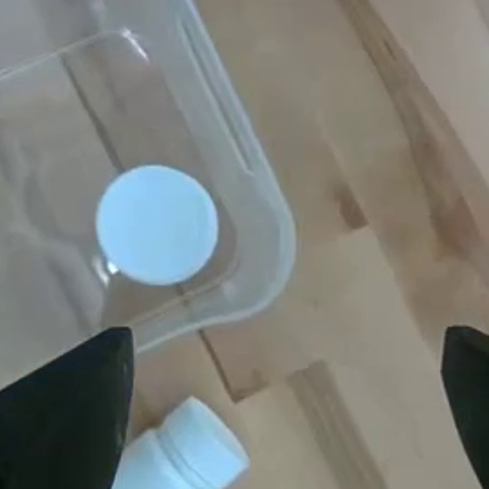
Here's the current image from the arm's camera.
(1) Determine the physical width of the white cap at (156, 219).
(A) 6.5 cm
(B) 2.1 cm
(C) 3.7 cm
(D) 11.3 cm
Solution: C
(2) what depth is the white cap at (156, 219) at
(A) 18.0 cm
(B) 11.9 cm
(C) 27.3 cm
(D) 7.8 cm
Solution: A
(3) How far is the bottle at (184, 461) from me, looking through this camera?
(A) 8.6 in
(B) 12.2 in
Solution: A
